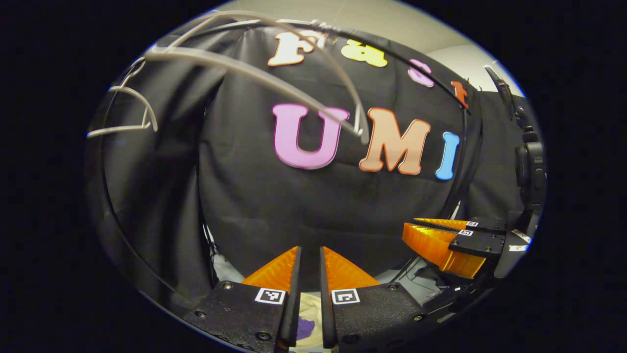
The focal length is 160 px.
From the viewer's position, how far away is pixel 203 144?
59.1cm

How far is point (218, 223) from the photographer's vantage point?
26.05 inches

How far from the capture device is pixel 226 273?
797 mm

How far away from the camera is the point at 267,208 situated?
0.648m

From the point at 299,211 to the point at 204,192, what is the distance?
18.75 inches

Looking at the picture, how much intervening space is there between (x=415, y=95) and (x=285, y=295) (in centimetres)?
81.8

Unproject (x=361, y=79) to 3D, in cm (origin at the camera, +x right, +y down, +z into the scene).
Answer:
(19.9, -47.3, 51.2)

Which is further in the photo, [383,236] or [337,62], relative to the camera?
[383,236]

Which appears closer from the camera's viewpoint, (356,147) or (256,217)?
(356,147)

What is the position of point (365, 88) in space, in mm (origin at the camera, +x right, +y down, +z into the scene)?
(212, -419, 515)

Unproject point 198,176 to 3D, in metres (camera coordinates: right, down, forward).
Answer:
(-0.567, -0.013, 0.617)

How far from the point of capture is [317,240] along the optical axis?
26.64 inches

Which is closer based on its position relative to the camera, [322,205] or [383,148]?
[383,148]

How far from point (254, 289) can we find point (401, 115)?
710 millimetres

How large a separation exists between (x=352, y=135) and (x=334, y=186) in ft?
0.774

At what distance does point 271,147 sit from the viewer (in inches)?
23.44

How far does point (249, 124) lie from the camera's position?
22.69 inches

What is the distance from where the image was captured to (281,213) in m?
0.653

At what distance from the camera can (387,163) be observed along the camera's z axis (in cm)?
57.4

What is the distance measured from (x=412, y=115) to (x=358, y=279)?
70.1 cm

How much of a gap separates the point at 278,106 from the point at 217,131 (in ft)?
1.008
